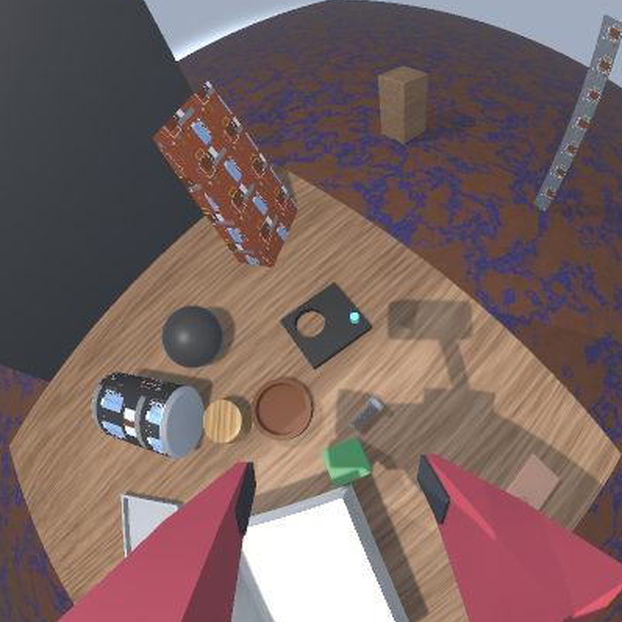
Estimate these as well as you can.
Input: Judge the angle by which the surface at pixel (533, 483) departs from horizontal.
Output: 0°
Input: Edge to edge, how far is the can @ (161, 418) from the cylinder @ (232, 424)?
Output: 1.1 cm
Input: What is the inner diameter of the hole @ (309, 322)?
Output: 3.2 cm
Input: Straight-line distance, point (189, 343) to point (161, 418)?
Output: 7.7 cm
